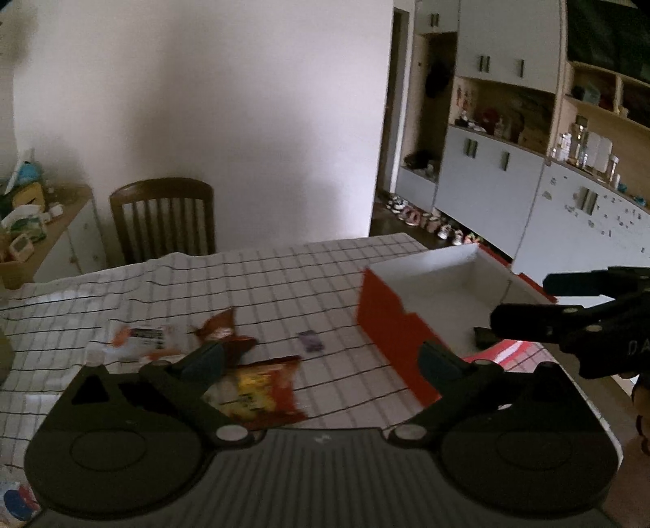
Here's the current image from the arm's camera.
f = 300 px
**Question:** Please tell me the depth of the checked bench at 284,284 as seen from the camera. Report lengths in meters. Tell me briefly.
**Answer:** About 0.57 meters from the camera.

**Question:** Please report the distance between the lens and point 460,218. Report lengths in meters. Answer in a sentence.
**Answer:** It's 2.37 meters away.

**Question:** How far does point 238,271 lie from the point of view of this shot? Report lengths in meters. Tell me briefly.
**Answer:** 0.60 meters or so.

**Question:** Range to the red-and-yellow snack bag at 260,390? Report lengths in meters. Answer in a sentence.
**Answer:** It's about 0.30 meters away.

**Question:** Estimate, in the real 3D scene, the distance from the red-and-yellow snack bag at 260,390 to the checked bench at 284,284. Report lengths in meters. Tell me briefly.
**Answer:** About 0.29 meters apart.

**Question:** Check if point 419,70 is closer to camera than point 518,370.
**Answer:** nope

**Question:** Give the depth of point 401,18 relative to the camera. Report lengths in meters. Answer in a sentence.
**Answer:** The depth is 2.20 meters.

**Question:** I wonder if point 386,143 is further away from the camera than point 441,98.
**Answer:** yep

